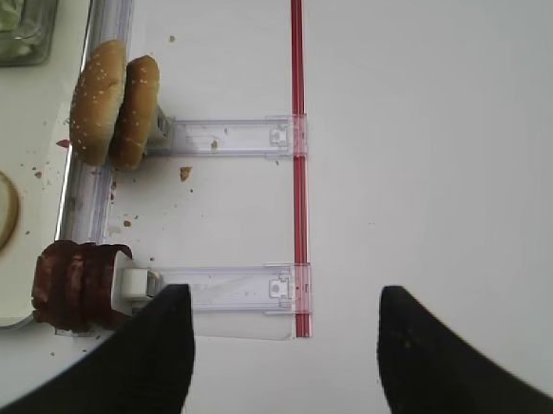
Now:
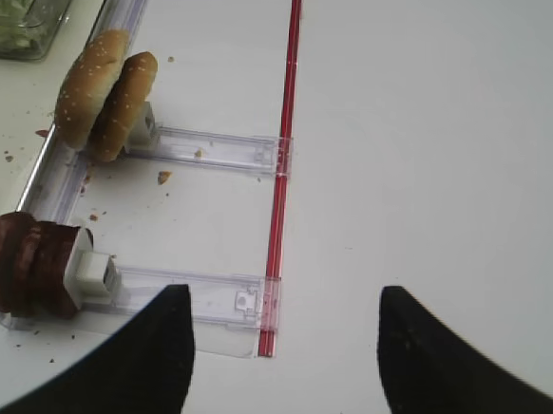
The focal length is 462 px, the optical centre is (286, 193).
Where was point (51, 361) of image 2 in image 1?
hidden
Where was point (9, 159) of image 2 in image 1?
[38, 175]
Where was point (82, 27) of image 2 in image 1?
[77, 16]
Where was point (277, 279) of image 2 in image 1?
[306, 264]
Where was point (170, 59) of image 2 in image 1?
[171, 38]
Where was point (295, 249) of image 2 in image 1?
[320, 231]
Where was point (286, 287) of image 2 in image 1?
[315, 271]
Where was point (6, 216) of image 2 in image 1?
[48, 251]
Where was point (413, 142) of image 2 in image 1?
[432, 98]
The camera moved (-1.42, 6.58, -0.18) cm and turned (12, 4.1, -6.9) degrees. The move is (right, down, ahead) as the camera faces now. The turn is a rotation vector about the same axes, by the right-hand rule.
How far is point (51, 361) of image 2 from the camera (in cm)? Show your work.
Match in image 1: hidden, so can't triangulate
Depth ≈ 30.6 cm
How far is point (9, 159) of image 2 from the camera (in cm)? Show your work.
Match in image 1: (38, 175)
Lens distortion: small
Corrected for the turn = (38, 175) rotated by (-12, -4.1, 6.9) degrees = (-10, 240)
Disparity in y = 240 - 159 = 81 px
Pixels from centre = 240 - 193 = 47 px
Depth = (focal length × move down - pixels from centre × move ahead) / disparity = (462 × 6.58 - 47 × (-0.18)) / 81 = (3039.96 - (-8.46)) / 81 = 3048.42 / 81 = 37.6 cm
